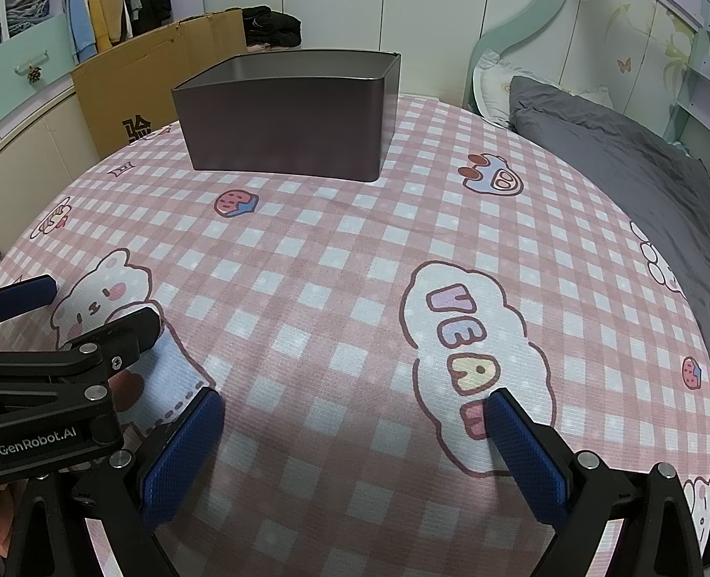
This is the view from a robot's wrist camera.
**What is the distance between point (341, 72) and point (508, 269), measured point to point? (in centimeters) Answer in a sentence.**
A string stretched from point (341, 72) to point (508, 269) would measure 19.7cm.

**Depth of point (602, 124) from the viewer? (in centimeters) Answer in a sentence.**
In this image, the depth of point (602, 124) is roughly 79.7cm.

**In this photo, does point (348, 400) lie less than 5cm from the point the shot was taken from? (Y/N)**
N

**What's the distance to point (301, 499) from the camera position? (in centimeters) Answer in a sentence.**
Looking through the camera, point (301, 499) is about 8.9cm away.

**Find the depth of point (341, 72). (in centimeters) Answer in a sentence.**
Point (341, 72) has a depth from the camera of 22.0cm.

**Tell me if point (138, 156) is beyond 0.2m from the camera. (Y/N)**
Y

